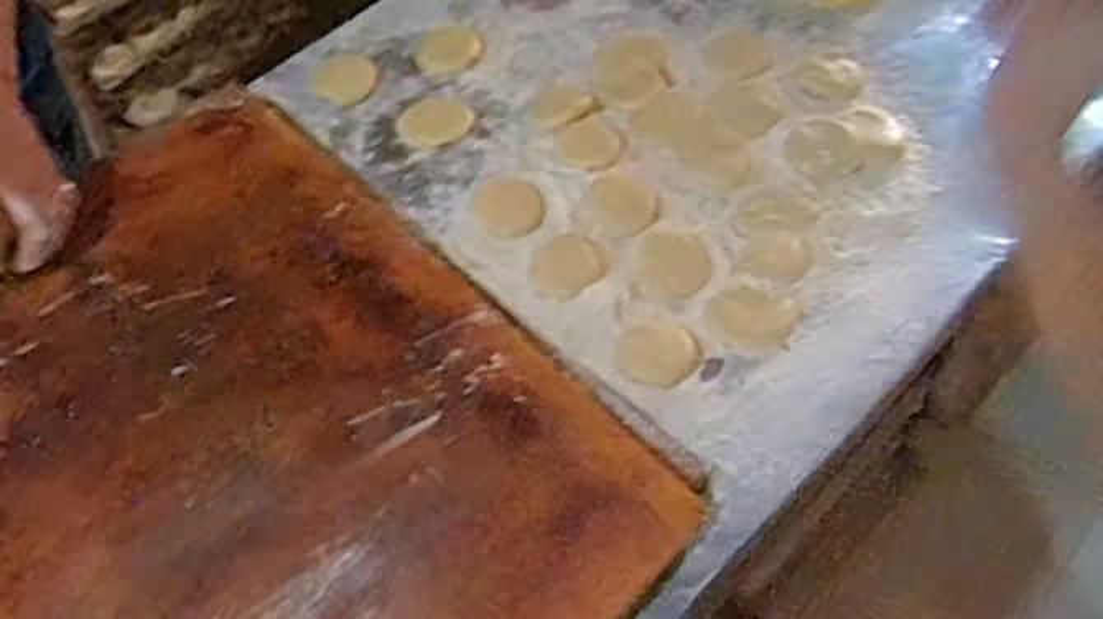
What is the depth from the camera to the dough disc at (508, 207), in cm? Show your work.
Opposite edges: (470, 207), (545, 207)
Physical size across the view ≈ 6.4 cm
Size in pixels = 545 - 470 = 75 px
Focal length ≈ 920 px
Depth = focal length * physical size / size in pixels = 920 * 6.4 / 75 = 78.5 cm
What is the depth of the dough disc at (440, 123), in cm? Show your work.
Opposite edges: (397, 134), (473, 110)
Physical size across the view ≈ 7.3 cm
Size in pixels = sqrt((473 - 397)^2 + (134 - 110)^2) = 80 px
Depth = focal length * physical size / size in pixels = 920 * 7.3 / 80 = 84.0 cm
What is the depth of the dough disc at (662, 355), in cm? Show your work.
Opposite edges: (613, 355), (701, 355)
Physical size across the view ≈ 6.6 cm
Size in pixels = 701 - 613 = 88 px
Depth = focal length * physical size / size in pixels = 920 * 6.6 / 88 = 69.0 cm
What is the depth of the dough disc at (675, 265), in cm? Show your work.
Opposite edges: (637, 265), (713, 265)
Physical size across the view ≈ 6.1 cm
Size in pixels = 713 - 637 = 76 px
Depth = focal length * physical size / size in pixels = 920 * 6.1 / 76 = 73.8 cm
